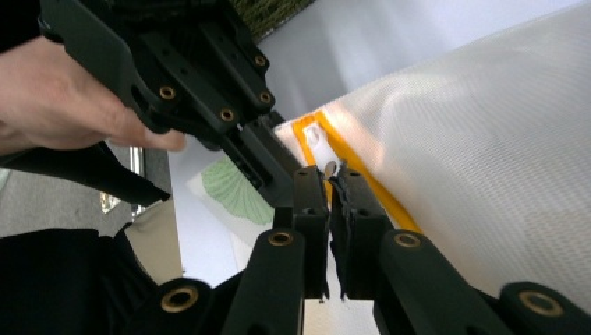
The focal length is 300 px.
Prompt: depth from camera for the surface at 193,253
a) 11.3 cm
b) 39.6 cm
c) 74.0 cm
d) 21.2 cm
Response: d

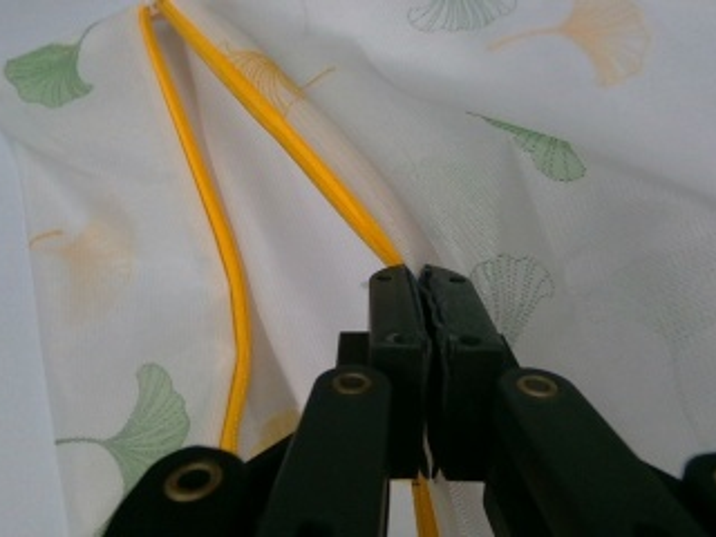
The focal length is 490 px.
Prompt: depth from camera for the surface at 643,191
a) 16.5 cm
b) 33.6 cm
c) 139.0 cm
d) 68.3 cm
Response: a

